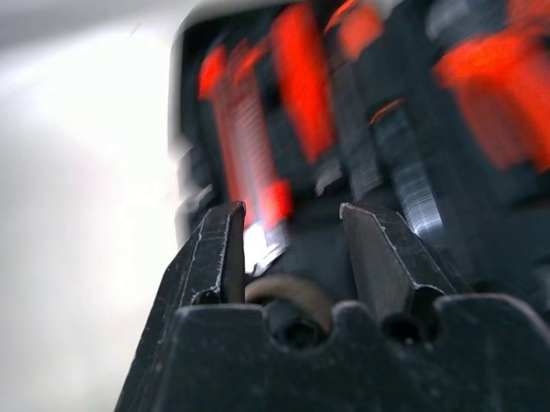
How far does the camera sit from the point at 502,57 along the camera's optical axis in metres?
0.191

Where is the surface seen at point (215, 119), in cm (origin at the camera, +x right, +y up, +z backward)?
(-3.3, 5.2, -20.6)

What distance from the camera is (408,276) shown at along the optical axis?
0.210 feet

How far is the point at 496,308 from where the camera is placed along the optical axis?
5.9cm

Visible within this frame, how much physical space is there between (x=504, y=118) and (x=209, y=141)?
161 millimetres

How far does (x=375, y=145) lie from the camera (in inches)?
6.87

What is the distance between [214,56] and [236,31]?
23 mm

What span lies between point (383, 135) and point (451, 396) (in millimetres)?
149

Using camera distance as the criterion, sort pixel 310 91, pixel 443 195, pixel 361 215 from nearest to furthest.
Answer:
pixel 361 215 < pixel 443 195 < pixel 310 91

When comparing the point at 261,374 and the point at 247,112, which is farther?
the point at 247,112

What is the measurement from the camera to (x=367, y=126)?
0.180 metres

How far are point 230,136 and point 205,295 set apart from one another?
15.1 centimetres

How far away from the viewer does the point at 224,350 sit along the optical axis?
5.4cm

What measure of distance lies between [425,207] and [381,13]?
13.4 centimetres

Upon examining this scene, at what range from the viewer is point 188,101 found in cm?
21.4

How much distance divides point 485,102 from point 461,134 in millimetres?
27

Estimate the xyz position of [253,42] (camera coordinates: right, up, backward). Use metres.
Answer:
(-0.010, 0.103, -0.213)

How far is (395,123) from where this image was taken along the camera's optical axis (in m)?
0.178

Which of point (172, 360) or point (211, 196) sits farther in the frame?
point (211, 196)

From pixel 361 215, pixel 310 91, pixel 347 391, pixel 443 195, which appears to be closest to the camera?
pixel 347 391

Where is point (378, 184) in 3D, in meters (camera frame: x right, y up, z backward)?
(0.053, 0.010, -0.167)

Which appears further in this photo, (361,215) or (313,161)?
(313,161)

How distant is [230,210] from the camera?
0.087 metres
